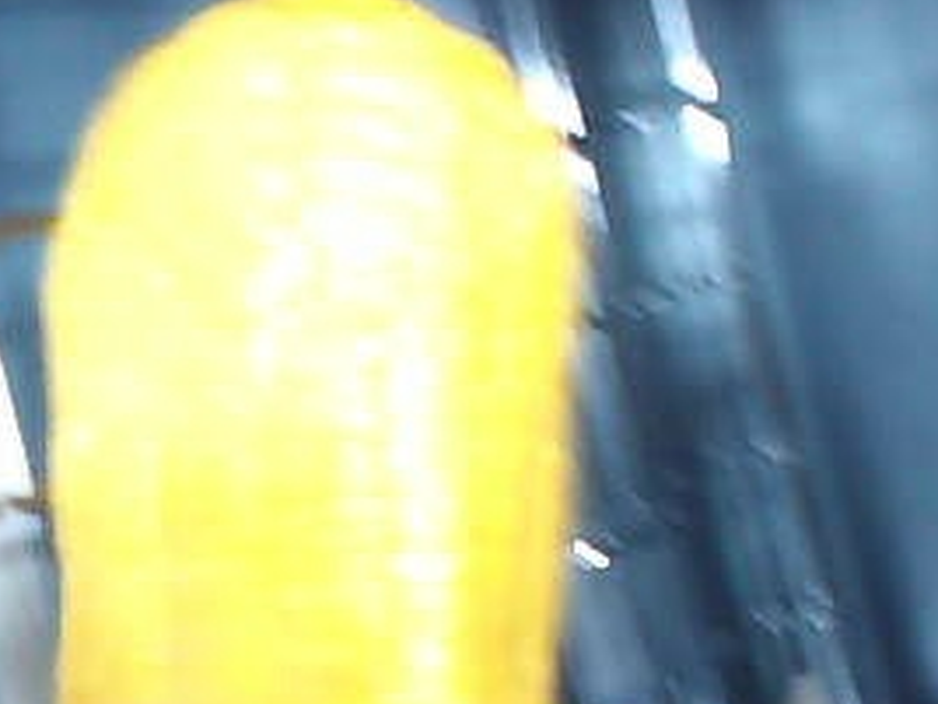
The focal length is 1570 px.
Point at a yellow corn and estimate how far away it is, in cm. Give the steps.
Location: (313, 614)
Endpoints: (57, 642), (558, 642)
Size in the image = 558 - 57 = 501 px
Physical size: about 3.7 cm
Distance = focal length * physical size / size in the image = 1570 * 3.7 / 501 = 11.6 cm
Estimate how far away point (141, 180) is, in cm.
11.1
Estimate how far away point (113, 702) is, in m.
0.112
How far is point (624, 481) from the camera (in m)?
0.271
